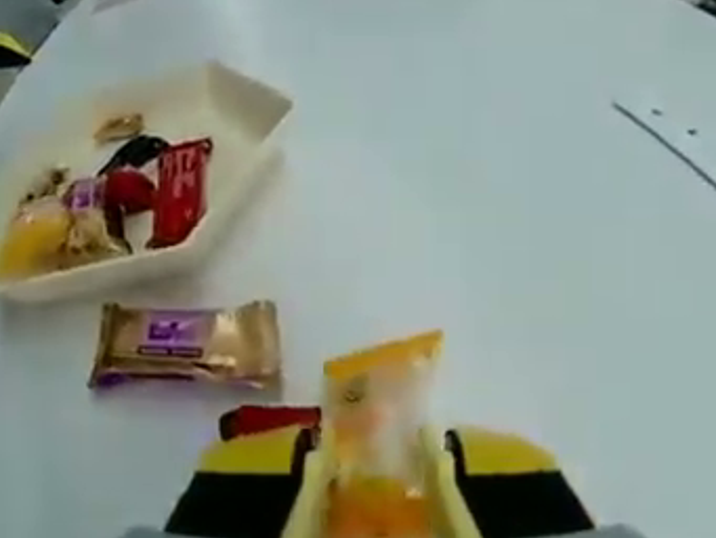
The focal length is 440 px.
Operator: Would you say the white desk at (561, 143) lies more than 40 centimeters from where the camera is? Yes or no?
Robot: No
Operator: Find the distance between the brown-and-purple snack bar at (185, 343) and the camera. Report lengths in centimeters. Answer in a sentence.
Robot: Measured from the camera, the brown-and-purple snack bar at (185, 343) is 15.9 centimeters away.
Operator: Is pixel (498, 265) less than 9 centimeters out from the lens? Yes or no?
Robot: No
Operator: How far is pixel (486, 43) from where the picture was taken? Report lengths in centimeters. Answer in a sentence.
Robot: From where the picture was taken, pixel (486, 43) is about 37.2 centimeters away.
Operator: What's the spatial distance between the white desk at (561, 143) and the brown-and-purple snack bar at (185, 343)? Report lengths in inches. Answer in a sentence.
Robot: distance from the white desk at (561, 143) to the brown-and-purple snack bar at (185, 343) is roughly 9.8 inches
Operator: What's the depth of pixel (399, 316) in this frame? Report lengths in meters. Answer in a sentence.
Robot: Measured from the camera, pixel (399, 316) is 0.184 meters away.
